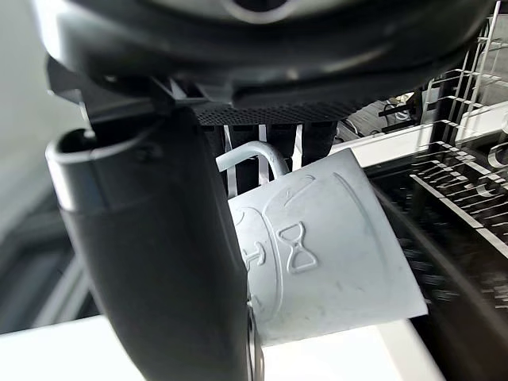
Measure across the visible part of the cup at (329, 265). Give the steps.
True size ≈ 6.2 cm
Opposite edges: (305, 166), (345, 330)
Apparent size = √((345 - 305)² + (330 - 166)²) = 169 px
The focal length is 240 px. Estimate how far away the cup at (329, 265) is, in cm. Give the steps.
Distance from the camera = focal length × true size / apparent size = 240 × 6.2 / 169 = 8.8 cm
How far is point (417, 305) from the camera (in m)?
0.079
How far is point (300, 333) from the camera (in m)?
0.088
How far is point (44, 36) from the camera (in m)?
0.043
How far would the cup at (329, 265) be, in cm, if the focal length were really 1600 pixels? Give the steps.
Distance from the camera = focal length × true size / apparent size = 1600 × 6.2 / 169 = 58.7 cm
